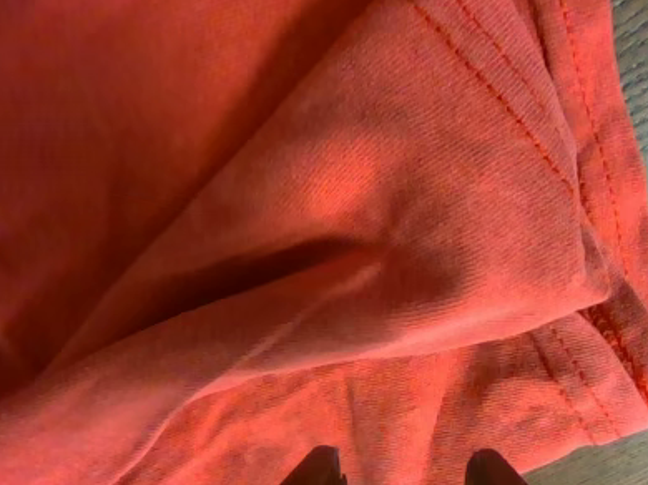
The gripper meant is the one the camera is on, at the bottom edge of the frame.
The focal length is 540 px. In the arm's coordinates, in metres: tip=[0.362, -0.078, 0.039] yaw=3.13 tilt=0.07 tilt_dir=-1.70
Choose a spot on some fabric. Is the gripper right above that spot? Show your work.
Fabric: at (265, 231)
Going straight down, the gripper lands at: (401, 363)
Gap right in the image ≈ -0.031 m
Gap up in the image ≈ 0.033 m
Image right, in the arm's axes = (cos(yaw), sin(yaw)) = (cos(3.13), sin(3.13)) = (-1.000, 0.012)
Image up, in the arm's axes = (-sin(yaw), cos(yaw)) = (-0.012, -1.000)
Move = gap right × image right + gap up × image up = -0.031 × (-1.000, 0.012) + 0.033 × (-0.012, -1.000) = (0.031, -0.033) m
New position = tip + move = (0.362, -0.078) + (0.031, -0.033) = (0.393, -0.111) m
Length of the move = √(0.031² + (-0.033)²) = 0.045 m
Lined up (within 0.02 m)? 0.045 ≥ 0.02, so no
